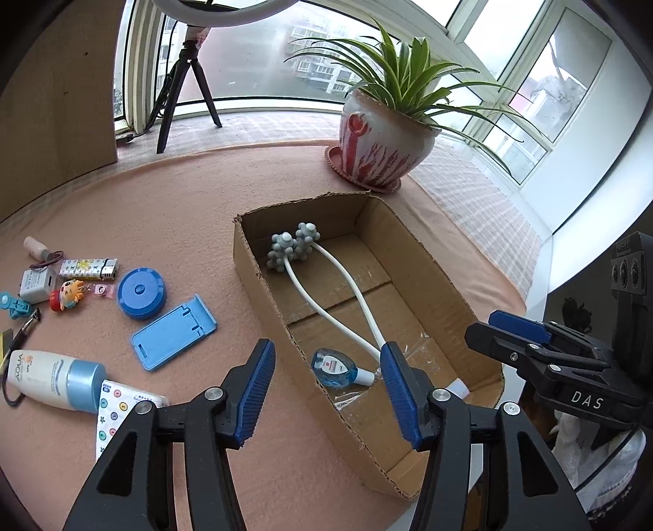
Measured from the camera, the cardboard box at pixel (x=260, y=282) is 16.9 centimetres away.
Between the blue eye-drop bottle at pixel (x=335, y=367) and the surface at (x=393, y=314), the lens is nearest to the blue eye-drop bottle at pixel (x=335, y=367).
From the viewpoint of this photo, the white roller massager at pixel (x=327, y=282) is 25.8 centimetres away.
